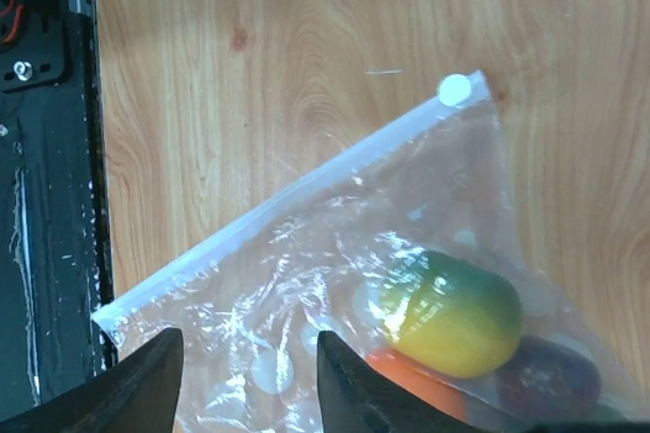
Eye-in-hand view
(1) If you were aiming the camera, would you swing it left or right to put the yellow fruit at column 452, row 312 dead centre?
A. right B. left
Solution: A.
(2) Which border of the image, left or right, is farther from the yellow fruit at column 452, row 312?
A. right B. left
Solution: B.
